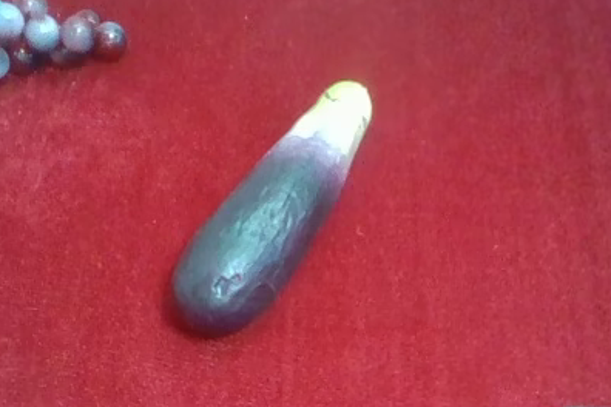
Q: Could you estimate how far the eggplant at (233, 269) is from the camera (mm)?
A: 390 millimeters.
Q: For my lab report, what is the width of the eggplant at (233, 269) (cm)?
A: 4.0 centimeters.
